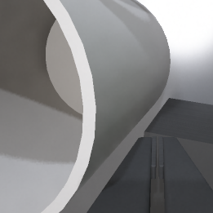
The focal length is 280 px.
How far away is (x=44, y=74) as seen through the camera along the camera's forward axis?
184mm

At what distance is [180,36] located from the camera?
0.509 feet

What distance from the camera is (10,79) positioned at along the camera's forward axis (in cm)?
15.7

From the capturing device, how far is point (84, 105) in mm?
66

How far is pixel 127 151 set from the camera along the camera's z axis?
0.185 metres

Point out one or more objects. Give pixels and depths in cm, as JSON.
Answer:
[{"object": "mug", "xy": [19, 69], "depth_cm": 16.4}]
